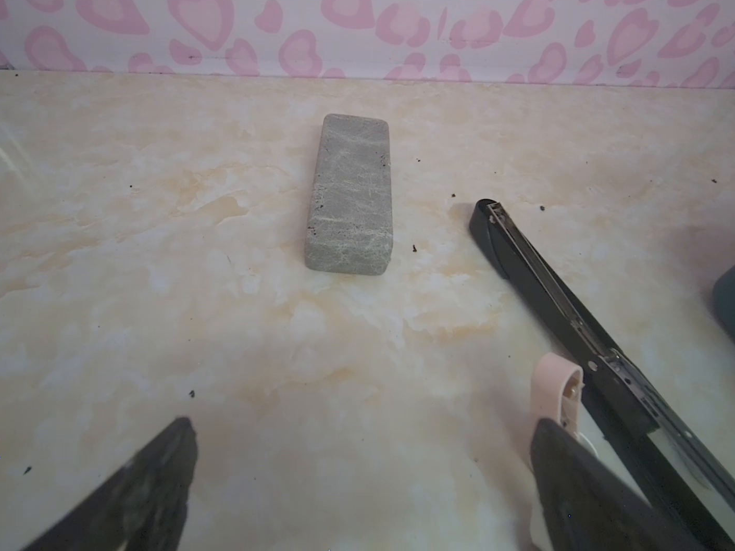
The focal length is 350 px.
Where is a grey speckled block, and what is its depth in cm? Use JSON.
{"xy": [350, 224], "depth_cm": 26.4}
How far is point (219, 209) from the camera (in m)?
0.306
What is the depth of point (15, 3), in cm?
38.9
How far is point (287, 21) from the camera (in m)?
0.444
